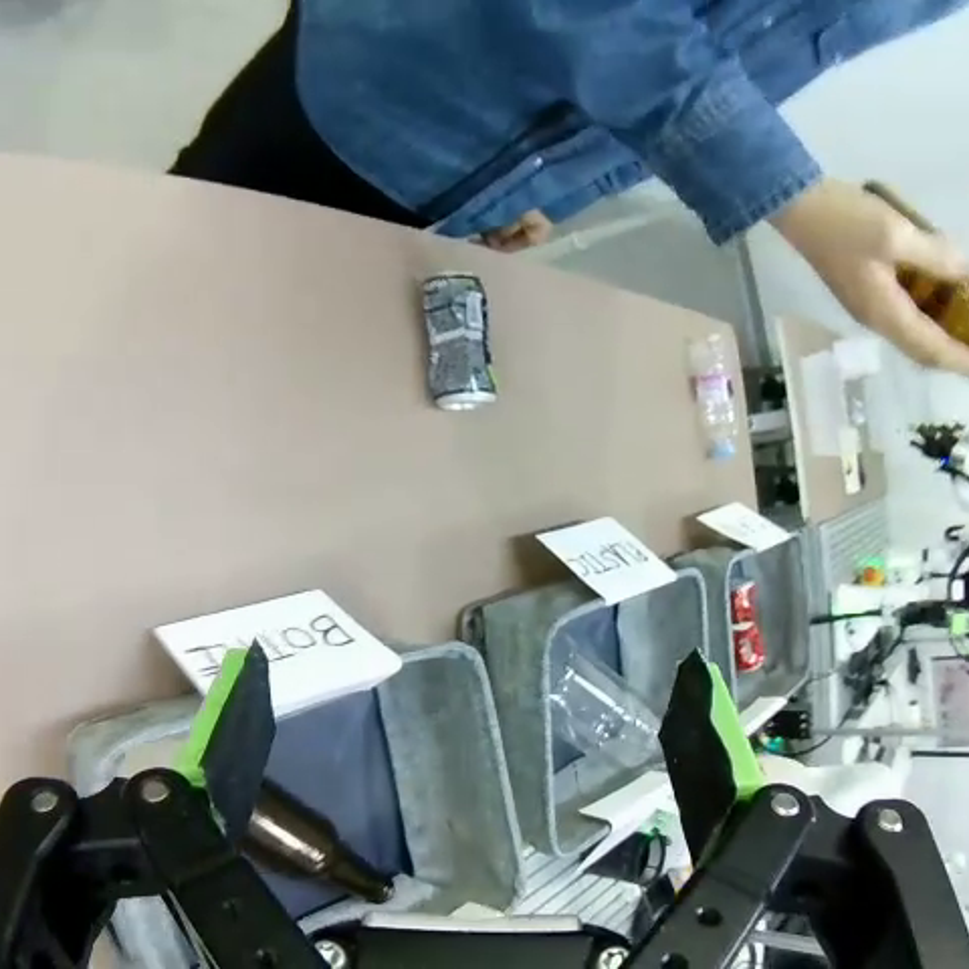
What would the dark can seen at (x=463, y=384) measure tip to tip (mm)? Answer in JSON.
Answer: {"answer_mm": 117}
